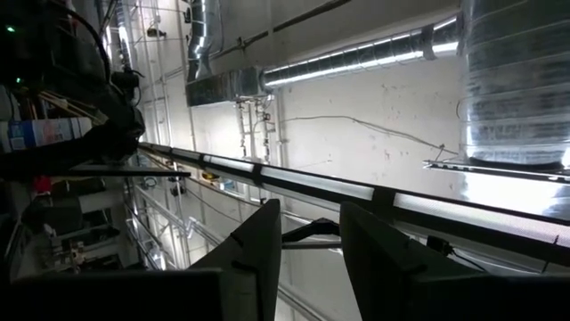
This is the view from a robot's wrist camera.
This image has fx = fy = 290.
Prompt: From where the camera stands, is point (451,153) or point (313,69) closer?
Response: Point (451,153)

Prompt: What is the true 3D distance from point (325,143) to point (334,269)?
Response: 135 cm

Prompt: What's the distance to point (354,30) from the camera position?
Response: 253 cm

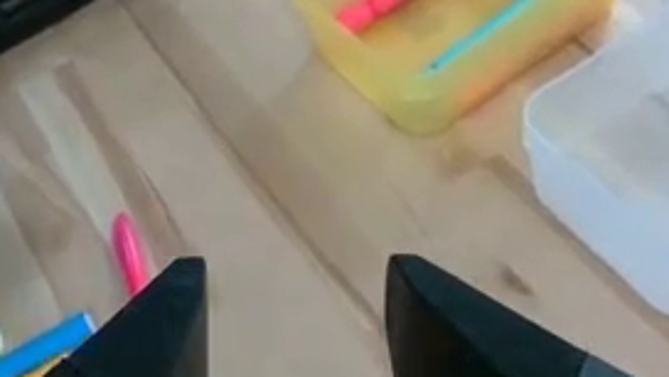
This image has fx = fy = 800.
Prompt: From where the camera stands, is point (443,16) or point (655,242) closer?
Response: Point (655,242)

Prompt: What is the true 3D distance from point (352,173) to point (173,370)?
Response: 41 cm

Prompt: What's the distance to point (352,173) from the camera position?
Response: 49 cm

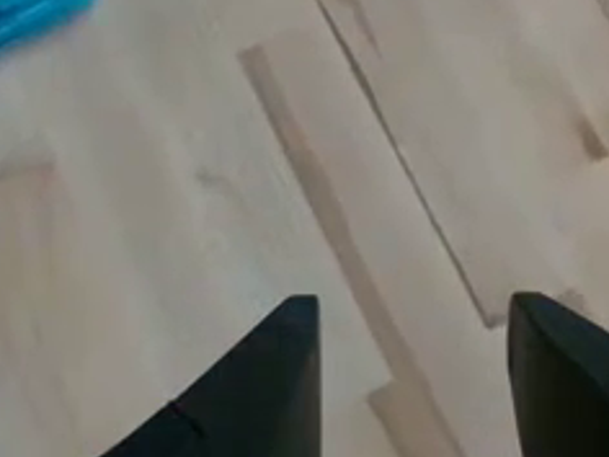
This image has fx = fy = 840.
Prompt: From where the camera stands, is point (176,298) or point (230,409) closer?
Response: Point (230,409)

Prompt: What is the true 3D distance from point (230,409) to point (11,76)?
Response: 32 cm

Prompt: What's the distance to point (169,290) from the camera position?
Response: 34 cm

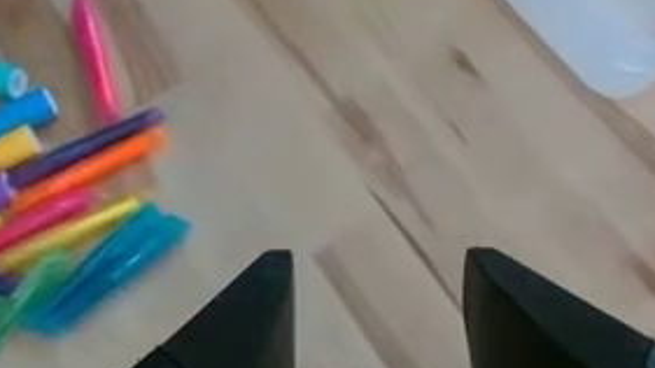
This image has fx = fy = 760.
Prompt: What is the true 3D distance from point (423,150) to point (567,126)?
Response: 8 cm

Prompt: What's the distance to point (567,126) from the camera position?
Response: 40 cm

